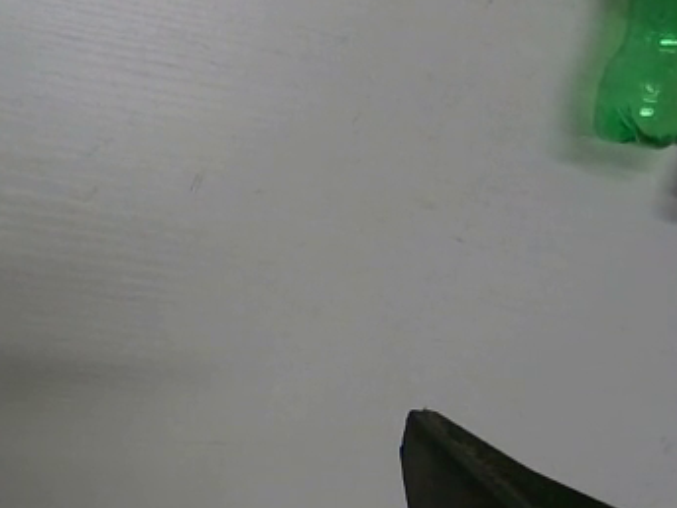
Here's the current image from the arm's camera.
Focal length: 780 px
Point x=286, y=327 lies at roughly 32.6 centimeters from the camera.
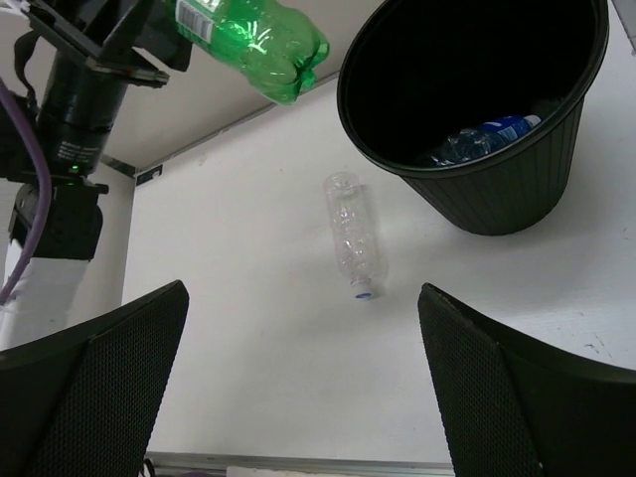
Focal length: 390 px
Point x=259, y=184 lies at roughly 82.7 centimeters from the camera.
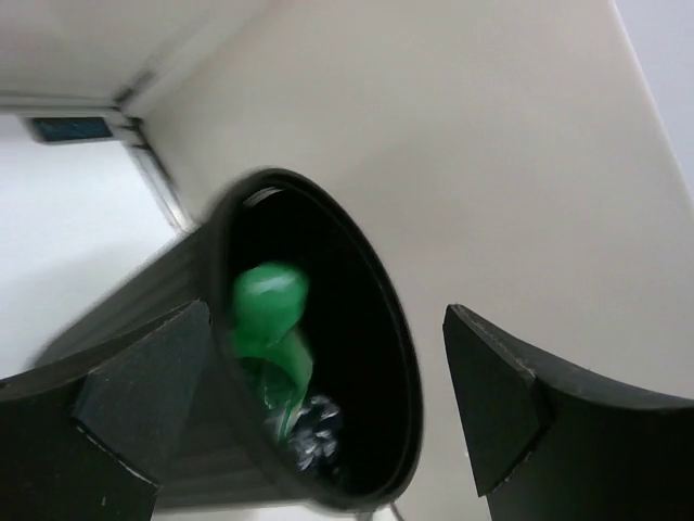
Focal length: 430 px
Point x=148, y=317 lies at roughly 25.4 centimeters from the camera.
